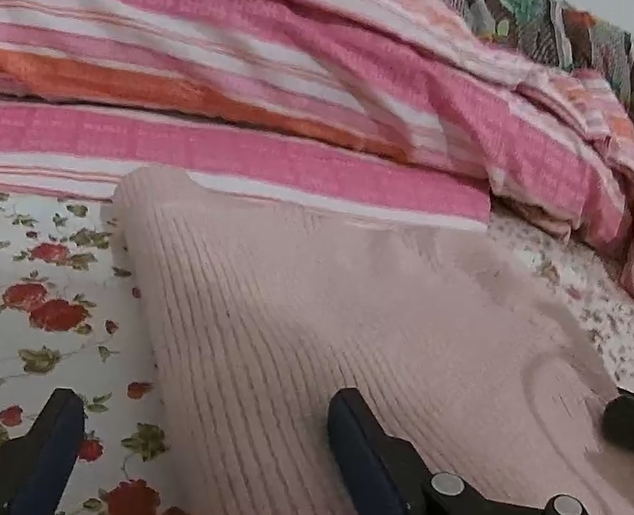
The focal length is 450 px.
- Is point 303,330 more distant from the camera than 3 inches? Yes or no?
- Yes.
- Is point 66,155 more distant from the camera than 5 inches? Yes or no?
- Yes.
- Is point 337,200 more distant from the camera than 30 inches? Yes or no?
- No.
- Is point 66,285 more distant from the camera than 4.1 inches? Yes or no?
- Yes.
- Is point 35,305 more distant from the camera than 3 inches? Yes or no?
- Yes.
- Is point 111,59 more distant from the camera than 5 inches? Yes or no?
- Yes.
